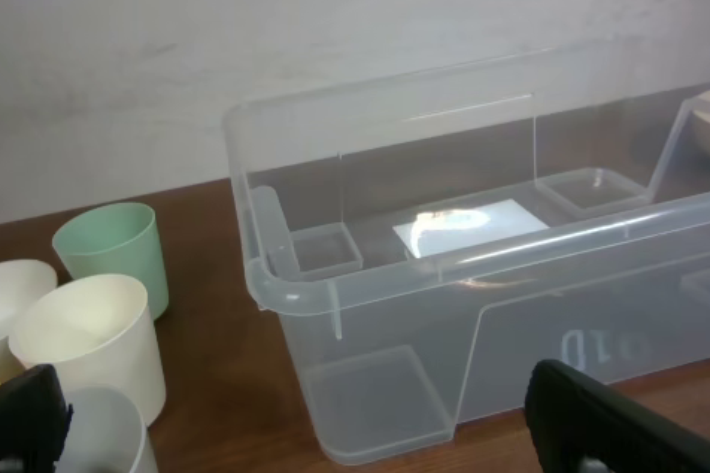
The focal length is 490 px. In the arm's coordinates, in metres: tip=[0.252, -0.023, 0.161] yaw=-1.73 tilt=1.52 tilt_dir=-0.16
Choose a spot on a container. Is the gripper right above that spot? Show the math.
Container: at (497, 221)
Going straight down, the gripper lands: below the picture
Offset right in the picture ≈ 0.160 m
Offset up in the picture ≈ 0.318 m
Picture right, in the arm's axes = (cos(yaw), sin(yaw)) = (cos(-1.73), sin(-1.73)) = (-0.159, -0.987)
Picture up, in the arm's axes = (-sin(yaw), cos(yaw)) = (0.987, -0.159)
Move = offset right * picture right + offset up * picture up = 0.160 * (-0.159, -0.987) + 0.318 * (0.987, -0.159) = (0.288, -0.208) m
Target = tip + move = (0.252, -0.023) + (0.288, -0.208) = (0.540, -0.231) m
Length of the move = sqrt(0.288^2 + (-0.208)^2) = 0.355 m
Lined up (within 0.02 m)? 0.355 >= 0.02, so no
